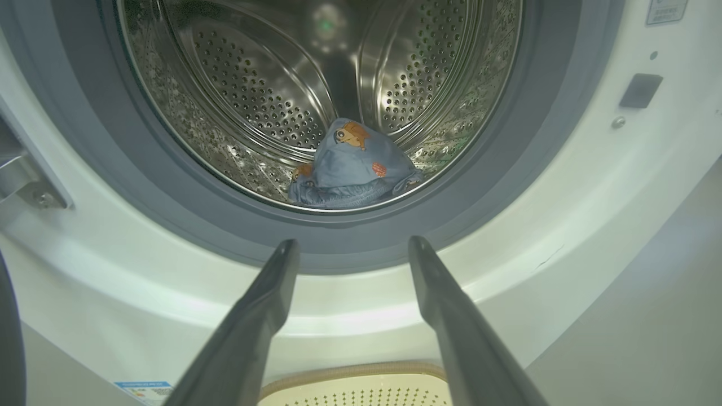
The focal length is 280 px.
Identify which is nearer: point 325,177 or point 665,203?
point 665,203

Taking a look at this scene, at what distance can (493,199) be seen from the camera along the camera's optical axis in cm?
21.5

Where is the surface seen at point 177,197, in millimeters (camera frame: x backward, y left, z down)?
(-210, 141, 0)

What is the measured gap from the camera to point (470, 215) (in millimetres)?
225

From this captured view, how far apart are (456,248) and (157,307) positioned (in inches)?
11.29

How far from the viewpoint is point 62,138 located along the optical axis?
16.6 centimetres

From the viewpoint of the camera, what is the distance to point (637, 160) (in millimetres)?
192

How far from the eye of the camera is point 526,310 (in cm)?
28.7

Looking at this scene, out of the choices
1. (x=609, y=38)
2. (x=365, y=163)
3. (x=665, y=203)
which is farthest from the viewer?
(x=365, y=163)

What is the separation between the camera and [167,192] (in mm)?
205

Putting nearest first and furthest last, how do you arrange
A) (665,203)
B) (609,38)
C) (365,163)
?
(609,38), (665,203), (365,163)

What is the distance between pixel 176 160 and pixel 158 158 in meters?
0.021

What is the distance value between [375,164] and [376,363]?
9.61 inches

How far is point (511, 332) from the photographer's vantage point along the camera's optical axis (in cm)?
31.2

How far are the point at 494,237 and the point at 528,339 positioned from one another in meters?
0.180

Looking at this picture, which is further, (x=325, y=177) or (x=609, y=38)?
(x=325, y=177)

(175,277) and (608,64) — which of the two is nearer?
(608,64)

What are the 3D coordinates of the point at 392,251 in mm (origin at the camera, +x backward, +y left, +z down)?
(-252, -29, 50)

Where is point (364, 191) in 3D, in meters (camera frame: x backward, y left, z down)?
(-0.341, -0.005, -0.007)

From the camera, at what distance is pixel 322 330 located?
29.4cm

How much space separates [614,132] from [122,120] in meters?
0.338

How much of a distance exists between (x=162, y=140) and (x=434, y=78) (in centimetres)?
45.7

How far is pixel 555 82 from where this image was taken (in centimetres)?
16.3
